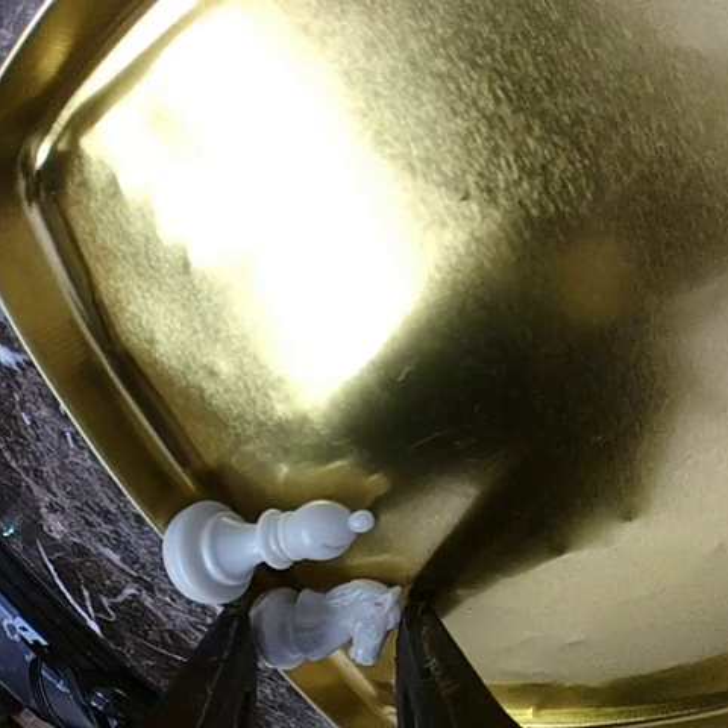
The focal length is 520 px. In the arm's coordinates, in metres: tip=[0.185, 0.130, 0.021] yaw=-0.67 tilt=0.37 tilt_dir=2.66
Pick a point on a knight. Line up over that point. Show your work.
Knight: at (316, 627)
Spot straight below the gripper: (326, 629)
Gap right in the image: about 0.000 m
Gap up in the image: about 0.005 m
Image right, in the arm's axes = (cos(yaw), sin(yaw)) = (cos(-0.67), sin(-0.67)) = (0.784, -0.621)
Image up, in the arm's axes = (-sin(yaw), cos(yaw)) = (0.621, 0.784)
Move = gap right * image right + gap up * image up = 0.000 * (0.784, -0.621) + 0.005 * (0.621, 0.784) = (0.003, 0.004) m
Target = tip + move = (0.185, 0.130) + (0.003, 0.004) = (0.188, 0.134) m
Length of the move = sqrt(0.003^2 + 0.004^2) = 0.005 m
Lined up before the move (within 0.02 m)? 0.005 < 0.02, so yes
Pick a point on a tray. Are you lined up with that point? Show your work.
Tray: at (581, 304)
Spot straight below the gripper: (326, 629)
Gap right in the image: about 0.030 m
Gap up in the image: about 0.070 m
Image right, in the arm's axes = (cos(yaw), sin(yaw)) = (cos(-0.67), sin(-0.67)) = (0.784, -0.621)
Image up, in the arm's axes = (-sin(yaw), cos(yaw)) = (0.621, 0.784)
Move = gap right * image right + gap up * image up = 0.030 * (0.784, -0.621) + 0.070 * (0.621, 0.784) = (0.067, 0.036) m
Target = tip + move = (0.185, 0.130) + (0.067, 0.036) = (0.252, 0.166) m
Length of the move = sqrt(0.067^2 + 0.036^2) = 0.076 m
Lined up (within 0.02 m)? 0.076 >= 0.02, so no
